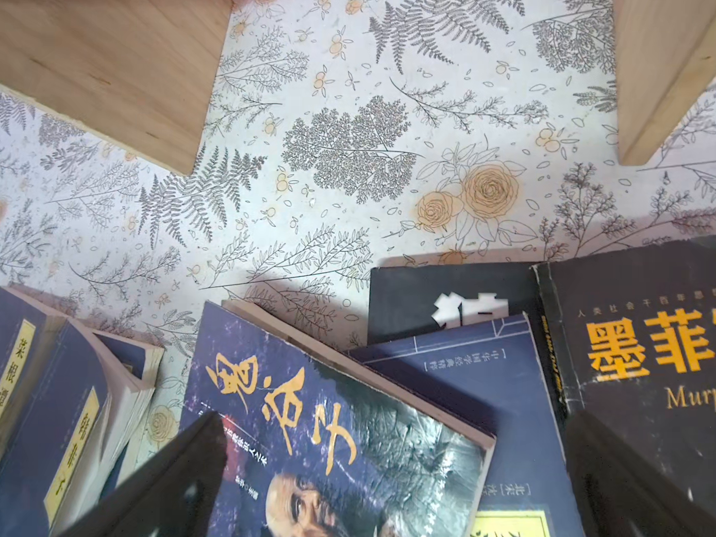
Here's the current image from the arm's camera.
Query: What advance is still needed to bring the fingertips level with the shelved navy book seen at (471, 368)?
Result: Ignoring sideways offset, the shelved navy book seen at (471, 368) is ahead of the fingertips along the tool axis by 8.9 centimeters.
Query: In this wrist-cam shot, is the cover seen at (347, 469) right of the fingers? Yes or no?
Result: no
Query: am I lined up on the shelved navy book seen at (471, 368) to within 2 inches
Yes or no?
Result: no
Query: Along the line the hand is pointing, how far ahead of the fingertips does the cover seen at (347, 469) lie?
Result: Depth-wise, along the approach, the cover seen at (347, 469) lies in front of the fingers by 5.8 centimeters.
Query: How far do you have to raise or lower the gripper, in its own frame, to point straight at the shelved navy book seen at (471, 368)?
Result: The TCP, moving up or down in the gripper's frame to center on the shelved navy book seen at (471, 368), needs to go 7.0 centimeters down.
